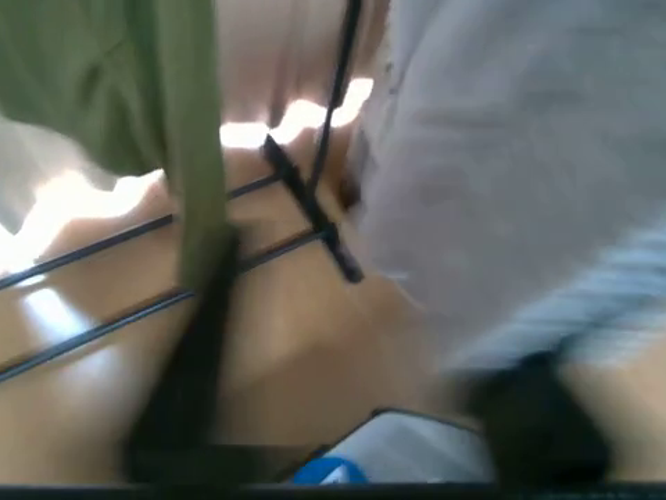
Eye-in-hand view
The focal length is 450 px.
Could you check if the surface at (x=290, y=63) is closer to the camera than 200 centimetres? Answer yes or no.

yes

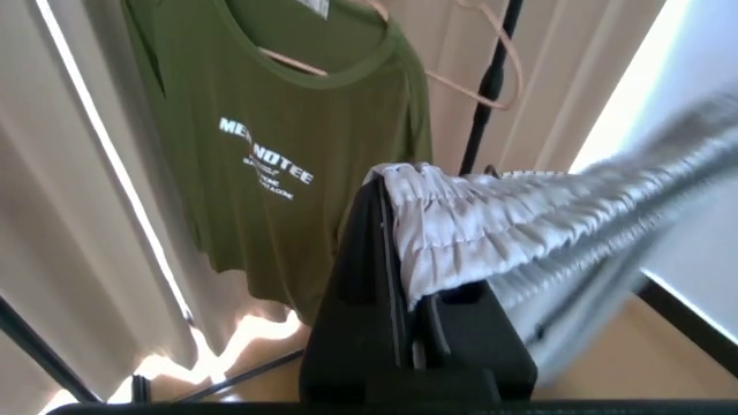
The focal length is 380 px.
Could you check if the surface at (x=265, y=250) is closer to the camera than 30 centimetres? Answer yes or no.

no

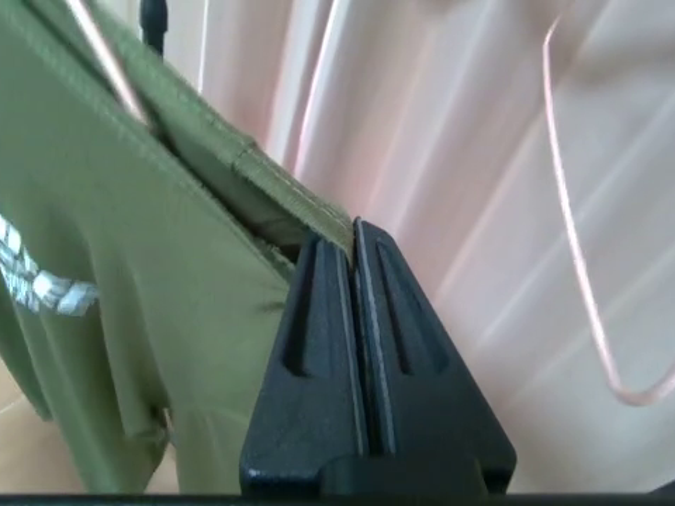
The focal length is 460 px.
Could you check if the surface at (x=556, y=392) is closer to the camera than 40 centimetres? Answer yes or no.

no

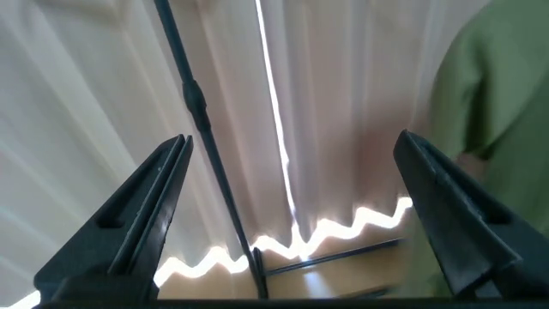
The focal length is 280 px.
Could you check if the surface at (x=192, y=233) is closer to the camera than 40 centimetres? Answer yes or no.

no

